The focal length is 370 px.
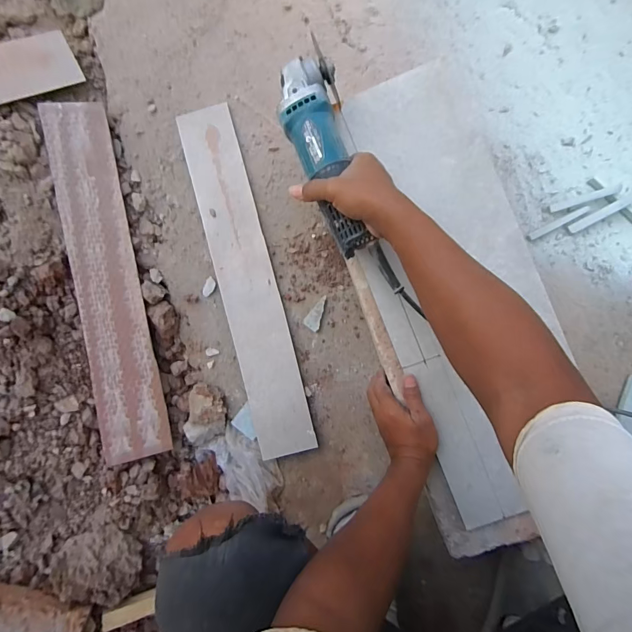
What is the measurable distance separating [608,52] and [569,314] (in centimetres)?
42.0

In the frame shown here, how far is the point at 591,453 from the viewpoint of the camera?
0.708ft

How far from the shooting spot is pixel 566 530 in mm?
200

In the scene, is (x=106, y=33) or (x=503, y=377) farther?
(x=106, y=33)

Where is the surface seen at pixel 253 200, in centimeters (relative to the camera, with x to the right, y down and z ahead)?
(-10.6, -19.6, 63.1)

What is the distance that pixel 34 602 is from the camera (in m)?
0.495

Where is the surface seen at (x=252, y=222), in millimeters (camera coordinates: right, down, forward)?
(-108, -157, 628)

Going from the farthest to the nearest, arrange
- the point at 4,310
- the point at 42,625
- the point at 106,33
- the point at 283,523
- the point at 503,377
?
1. the point at 106,33
2. the point at 4,310
3. the point at 42,625
4. the point at 283,523
5. the point at 503,377

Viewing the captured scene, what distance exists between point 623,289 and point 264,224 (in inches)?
22.79

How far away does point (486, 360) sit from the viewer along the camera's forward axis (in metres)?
0.308

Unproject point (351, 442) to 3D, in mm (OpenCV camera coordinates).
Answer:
(60, 213, 627)

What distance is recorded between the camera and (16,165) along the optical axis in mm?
597

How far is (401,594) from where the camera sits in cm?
61.3

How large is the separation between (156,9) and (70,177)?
13.20 inches

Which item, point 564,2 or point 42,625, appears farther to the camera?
point 564,2

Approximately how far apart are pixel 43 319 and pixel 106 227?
17.9 cm

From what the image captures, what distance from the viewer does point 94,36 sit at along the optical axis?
0.677 metres

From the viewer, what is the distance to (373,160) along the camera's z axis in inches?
16.63

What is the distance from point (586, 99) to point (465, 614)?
0.854 meters

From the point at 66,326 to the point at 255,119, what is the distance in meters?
0.473

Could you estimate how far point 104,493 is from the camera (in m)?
0.587

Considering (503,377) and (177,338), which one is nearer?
(503,377)

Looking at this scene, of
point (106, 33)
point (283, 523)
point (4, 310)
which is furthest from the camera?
point (106, 33)
